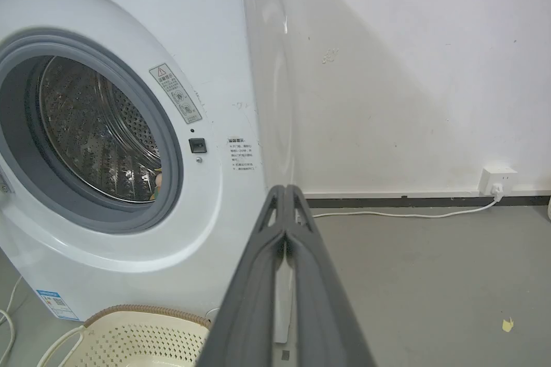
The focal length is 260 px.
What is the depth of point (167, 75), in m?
0.325
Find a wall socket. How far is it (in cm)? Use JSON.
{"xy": [496, 174], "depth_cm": 82.6}
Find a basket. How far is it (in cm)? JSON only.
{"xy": [134, 335], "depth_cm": 53.7}
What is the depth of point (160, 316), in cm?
50.8
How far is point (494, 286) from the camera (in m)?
0.640
